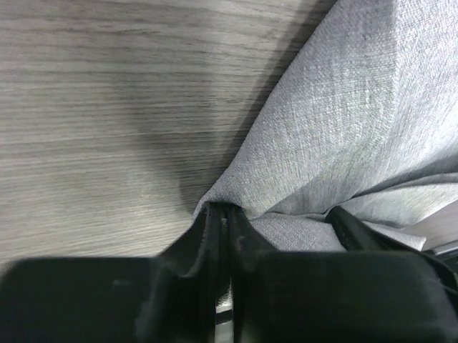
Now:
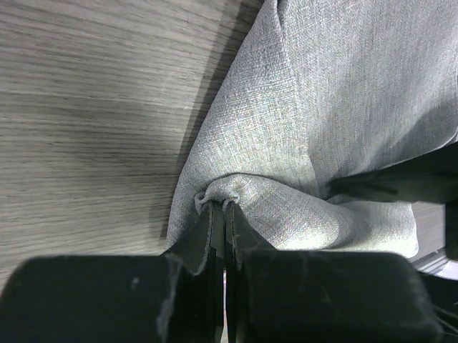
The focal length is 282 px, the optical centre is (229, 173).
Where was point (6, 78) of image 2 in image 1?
[35, 131]
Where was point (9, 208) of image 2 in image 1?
[59, 219]
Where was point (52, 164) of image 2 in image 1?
[87, 188]
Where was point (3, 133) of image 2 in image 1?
[43, 171]
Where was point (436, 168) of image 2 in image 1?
moved
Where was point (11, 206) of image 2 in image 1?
[60, 218]
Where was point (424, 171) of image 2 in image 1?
moved
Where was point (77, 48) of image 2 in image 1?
[93, 96]
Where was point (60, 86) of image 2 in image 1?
[83, 130]
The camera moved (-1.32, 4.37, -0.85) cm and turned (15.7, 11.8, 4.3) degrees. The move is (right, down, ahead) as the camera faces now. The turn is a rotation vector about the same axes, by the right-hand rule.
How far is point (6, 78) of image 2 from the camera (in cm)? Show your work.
In image 1: (35, 131)
Lens distortion: small
Corrected for the turn = (35, 131) rotated by (-15.7, -11.8, -4.3) degrees = (-68, 229)
Disparity in y = 229 - 78 = 151 px
Pixels from centre = 229 - 173 = 56 px
Depth = (focal length * move down - pixels from centre * move ahead) / disparity = (282 * 4.37 - 56 * (-0.85)) / 151 = (1232.34 - (-47.6)) / 151 = 1279.94 / 151 = 8.5 cm
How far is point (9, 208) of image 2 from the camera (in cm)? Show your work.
In image 1: (59, 219)
Lens distortion: small
Corrected for the turn = (59, 219) rotated by (-15.7, -11.8, -4.3) degrees = (-50, 341)
Disparity in y = 341 - 208 = 133 px
Pixels from centre = 341 - 173 = 168 px
Depth = (focal length * move down - pixels from centre * move ahead) / disparity = (282 * 4.37 - 168 * (-0.85)) / 133 = (1232.34 - (-142.8)) / 133 = 1375.14 / 133 = 10.3 cm
